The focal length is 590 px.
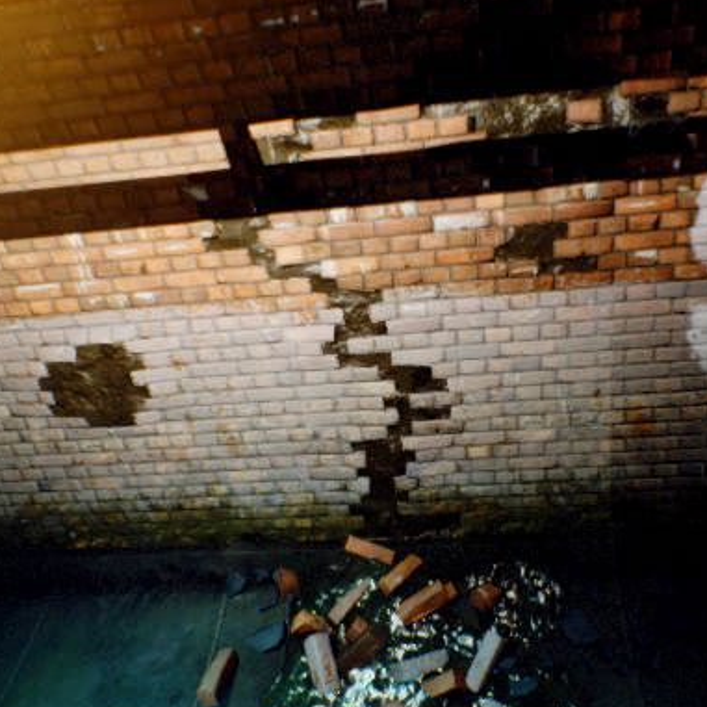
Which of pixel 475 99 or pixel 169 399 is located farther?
pixel 169 399

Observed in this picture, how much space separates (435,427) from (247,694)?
189 cm

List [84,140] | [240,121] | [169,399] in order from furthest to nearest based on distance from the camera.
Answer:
[169,399]
[84,140]
[240,121]

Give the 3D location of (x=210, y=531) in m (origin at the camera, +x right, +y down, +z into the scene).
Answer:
(-0.93, 1.21, 4.14)

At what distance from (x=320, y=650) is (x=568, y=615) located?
1.47m

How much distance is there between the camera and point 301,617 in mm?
3567

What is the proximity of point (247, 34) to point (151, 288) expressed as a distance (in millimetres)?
1492

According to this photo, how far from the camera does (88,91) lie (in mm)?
3152

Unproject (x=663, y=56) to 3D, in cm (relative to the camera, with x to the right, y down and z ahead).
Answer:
(141, -135, 257)

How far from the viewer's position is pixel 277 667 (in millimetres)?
3592

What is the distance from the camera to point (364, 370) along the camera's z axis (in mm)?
3502

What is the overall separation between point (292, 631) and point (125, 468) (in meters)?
1.53

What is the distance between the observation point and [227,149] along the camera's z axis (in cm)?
319

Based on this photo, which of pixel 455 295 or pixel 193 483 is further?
pixel 193 483

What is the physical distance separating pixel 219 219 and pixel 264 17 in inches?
40.5

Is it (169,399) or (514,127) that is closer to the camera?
(514,127)

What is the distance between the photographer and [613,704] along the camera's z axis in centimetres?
296

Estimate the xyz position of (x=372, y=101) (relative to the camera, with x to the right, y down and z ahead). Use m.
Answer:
(0.11, -1.22, 2.93)

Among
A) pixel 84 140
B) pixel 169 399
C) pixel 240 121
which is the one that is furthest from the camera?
pixel 169 399

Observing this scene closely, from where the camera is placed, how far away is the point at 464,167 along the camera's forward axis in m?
2.99

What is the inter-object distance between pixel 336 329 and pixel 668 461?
212cm

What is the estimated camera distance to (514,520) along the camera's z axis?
3.65m

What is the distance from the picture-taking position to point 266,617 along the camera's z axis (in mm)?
3834
